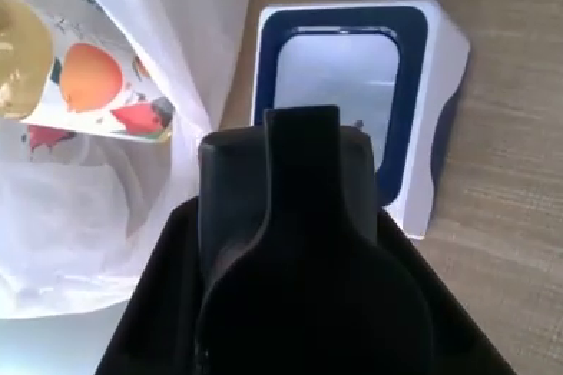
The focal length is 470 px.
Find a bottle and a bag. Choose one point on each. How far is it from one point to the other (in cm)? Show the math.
Bottle: pixel (53, 73), depth ≈ 25.9 cm
Bag: pixel (40, 203), depth ≈ 38.2 cm
Offset across the image ≈ 8.7 cm
Depth offset = 38.2 − 25.9 = 12.3 cm
Straight-line distance = √(offset across the image² + depth offset²) = √(8.7² + 12.3²) = 15.1 cm
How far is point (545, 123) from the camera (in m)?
0.225
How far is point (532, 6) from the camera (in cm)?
22.7
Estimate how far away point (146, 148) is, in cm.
37.5
